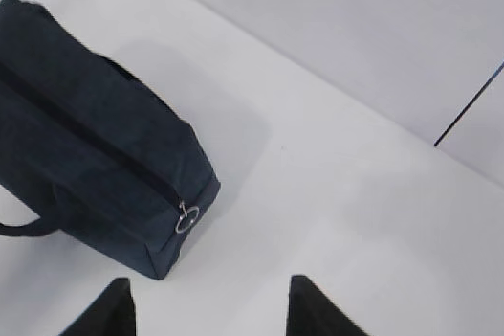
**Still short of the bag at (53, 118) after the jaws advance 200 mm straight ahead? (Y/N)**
Y

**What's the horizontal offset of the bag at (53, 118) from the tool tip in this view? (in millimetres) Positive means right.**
-120

